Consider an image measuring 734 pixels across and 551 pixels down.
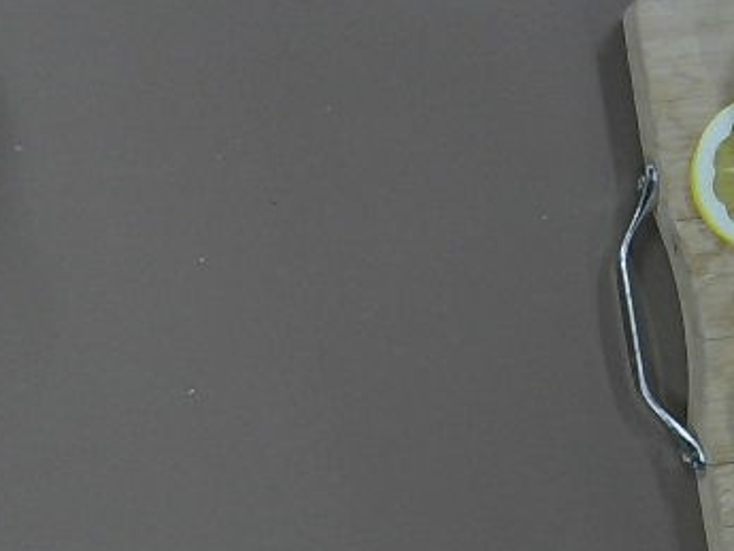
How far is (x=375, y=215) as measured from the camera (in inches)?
14.40

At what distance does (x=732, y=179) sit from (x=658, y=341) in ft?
0.21

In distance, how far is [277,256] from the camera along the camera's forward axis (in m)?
0.36

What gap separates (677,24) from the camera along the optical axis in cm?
36.7

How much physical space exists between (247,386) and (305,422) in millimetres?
25

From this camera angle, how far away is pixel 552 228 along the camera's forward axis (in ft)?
1.21

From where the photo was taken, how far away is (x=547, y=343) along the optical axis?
0.36 metres

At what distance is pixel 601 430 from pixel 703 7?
161 millimetres

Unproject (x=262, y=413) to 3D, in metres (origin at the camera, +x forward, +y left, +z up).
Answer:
(0.356, 0.038, -0.050)

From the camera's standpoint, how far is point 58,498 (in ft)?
1.15

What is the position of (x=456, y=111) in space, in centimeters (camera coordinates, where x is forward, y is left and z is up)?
(37.1, -3.3, 6.1)

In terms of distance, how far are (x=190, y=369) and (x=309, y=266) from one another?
57 mm

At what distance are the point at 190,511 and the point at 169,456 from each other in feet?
0.07

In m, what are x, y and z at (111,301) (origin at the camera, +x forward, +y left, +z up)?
(0.357, 0.092, -0.009)

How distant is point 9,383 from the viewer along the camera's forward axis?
353 millimetres

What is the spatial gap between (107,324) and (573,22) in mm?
207

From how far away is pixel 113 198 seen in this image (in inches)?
14.22

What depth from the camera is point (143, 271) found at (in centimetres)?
35.9
